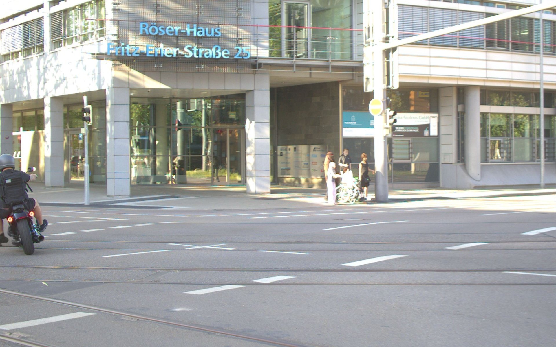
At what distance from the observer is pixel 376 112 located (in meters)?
40.4

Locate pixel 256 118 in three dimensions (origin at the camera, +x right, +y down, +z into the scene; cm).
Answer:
(-74, -195, 3745)

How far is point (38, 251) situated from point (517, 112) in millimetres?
31920

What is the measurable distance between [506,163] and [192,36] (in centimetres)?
1527

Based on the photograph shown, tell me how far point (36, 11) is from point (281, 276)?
34001mm

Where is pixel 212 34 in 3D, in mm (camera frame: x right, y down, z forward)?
(-2241, -4724, 34849)

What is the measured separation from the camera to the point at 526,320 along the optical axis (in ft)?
28.3

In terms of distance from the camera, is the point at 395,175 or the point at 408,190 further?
the point at 395,175

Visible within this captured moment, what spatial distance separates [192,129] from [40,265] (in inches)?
1313

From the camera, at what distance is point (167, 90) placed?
1480 inches

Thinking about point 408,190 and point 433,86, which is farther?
point 433,86

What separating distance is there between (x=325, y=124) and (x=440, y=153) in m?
5.09

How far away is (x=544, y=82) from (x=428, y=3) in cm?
727

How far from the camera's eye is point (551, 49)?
4206 centimetres

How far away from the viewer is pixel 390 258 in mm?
13843

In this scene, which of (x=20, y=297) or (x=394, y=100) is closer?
(x=20, y=297)

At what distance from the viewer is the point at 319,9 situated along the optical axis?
3823 cm

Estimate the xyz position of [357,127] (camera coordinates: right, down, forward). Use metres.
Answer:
(3.28, -1.71, 40.03)

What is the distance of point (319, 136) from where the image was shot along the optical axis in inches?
1629

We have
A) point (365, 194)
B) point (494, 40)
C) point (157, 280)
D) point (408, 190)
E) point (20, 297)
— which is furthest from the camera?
point (494, 40)

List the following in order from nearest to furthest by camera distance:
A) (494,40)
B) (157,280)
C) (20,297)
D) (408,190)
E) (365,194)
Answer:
(20,297), (157,280), (365,194), (408,190), (494,40)

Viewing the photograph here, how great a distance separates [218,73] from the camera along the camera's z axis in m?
36.4

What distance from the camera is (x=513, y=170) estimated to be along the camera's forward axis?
139 ft
